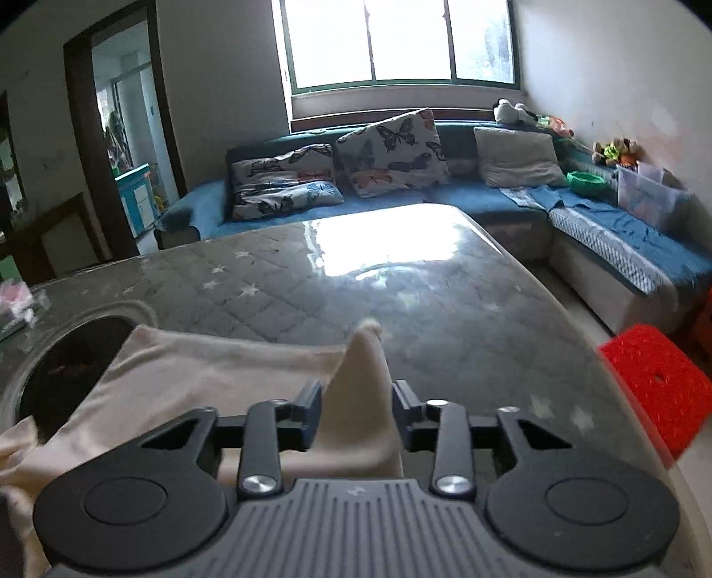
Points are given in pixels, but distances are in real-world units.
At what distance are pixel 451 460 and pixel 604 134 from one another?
252.1cm

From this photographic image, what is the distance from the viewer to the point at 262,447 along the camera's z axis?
7.2 centimetres

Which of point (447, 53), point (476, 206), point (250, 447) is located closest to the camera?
point (250, 447)

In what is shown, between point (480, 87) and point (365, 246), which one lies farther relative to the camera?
point (480, 87)

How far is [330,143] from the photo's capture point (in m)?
1.824

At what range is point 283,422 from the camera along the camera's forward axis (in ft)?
0.311

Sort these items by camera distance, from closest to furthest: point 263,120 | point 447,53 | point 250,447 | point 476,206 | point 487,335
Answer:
point 250,447 → point 487,335 → point 476,206 → point 263,120 → point 447,53

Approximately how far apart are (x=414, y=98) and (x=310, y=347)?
8.912 ft

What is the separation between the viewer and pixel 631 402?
0.657 ft

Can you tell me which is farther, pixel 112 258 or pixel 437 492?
pixel 112 258

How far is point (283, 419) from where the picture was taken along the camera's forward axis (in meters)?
0.097

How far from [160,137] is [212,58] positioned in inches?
100.01

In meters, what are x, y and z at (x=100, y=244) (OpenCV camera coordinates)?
(-2.080, -0.529, 2.039)

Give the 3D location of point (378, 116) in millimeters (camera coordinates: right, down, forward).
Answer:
(151, -1424, 2135)

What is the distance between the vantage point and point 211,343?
0.319m

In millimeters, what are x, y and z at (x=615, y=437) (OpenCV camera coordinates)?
(196, 97, 180)

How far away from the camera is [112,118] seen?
252.3cm

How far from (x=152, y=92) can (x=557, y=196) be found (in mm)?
4534

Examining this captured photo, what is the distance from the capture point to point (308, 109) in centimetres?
228.8

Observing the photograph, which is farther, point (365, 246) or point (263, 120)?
point (263, 120)

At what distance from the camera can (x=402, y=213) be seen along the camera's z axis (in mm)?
570

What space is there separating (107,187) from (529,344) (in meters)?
2.913

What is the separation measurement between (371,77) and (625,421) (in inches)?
115.18
